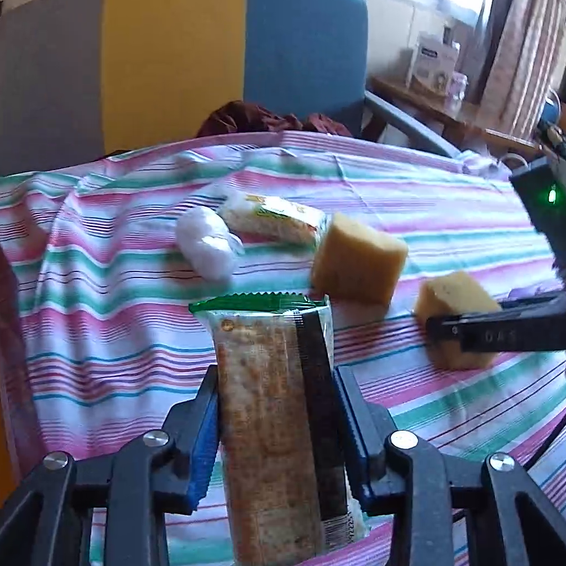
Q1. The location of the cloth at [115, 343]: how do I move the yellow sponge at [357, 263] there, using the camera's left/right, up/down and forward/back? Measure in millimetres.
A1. Left by 173 mm, down by 57 mm, back by 39 mm.

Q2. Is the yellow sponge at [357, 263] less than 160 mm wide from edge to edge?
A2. Yep.

